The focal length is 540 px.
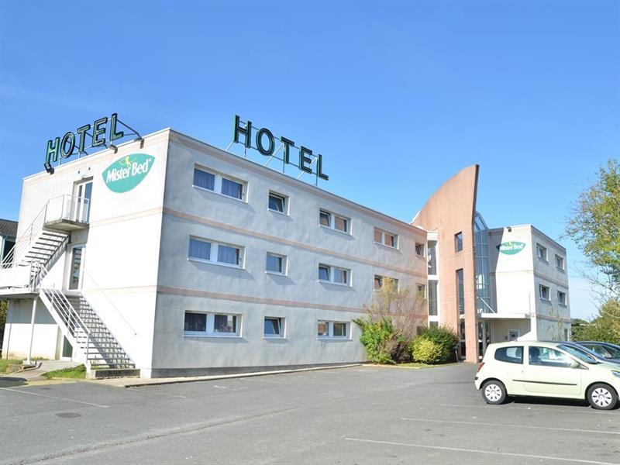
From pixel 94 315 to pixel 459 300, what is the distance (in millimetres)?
21818

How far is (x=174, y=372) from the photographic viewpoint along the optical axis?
18.8 meters

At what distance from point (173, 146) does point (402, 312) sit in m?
16.0

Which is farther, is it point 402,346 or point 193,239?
point 402,346

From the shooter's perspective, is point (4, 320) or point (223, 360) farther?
point (4, 320)

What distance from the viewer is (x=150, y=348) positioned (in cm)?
1823

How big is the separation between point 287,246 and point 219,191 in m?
4.43

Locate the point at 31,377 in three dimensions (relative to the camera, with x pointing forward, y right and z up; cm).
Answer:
(1745, -893, -466)

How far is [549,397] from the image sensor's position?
1230cm

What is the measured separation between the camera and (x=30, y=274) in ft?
68.6

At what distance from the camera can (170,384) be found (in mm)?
17203

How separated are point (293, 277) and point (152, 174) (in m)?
7.99

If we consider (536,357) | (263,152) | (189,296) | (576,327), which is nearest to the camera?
(536,357)

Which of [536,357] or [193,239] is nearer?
[536,357]

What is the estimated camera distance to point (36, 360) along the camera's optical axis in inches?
832

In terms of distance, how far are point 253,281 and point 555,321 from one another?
87.5 ft

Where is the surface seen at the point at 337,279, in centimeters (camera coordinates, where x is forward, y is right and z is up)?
(2770, 140, -239)

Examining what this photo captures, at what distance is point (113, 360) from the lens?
60.7 ft

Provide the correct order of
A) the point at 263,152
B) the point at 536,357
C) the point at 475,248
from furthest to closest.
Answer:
1. the point at 475,248
2. the point at 263,152
3. the point at 536,357

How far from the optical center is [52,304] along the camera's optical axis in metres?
19.6

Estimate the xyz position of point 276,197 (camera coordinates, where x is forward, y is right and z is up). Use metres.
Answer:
(24.77, -1.53, 1.60)

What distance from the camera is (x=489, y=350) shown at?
44.4 ft

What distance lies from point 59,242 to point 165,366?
8.13 meters
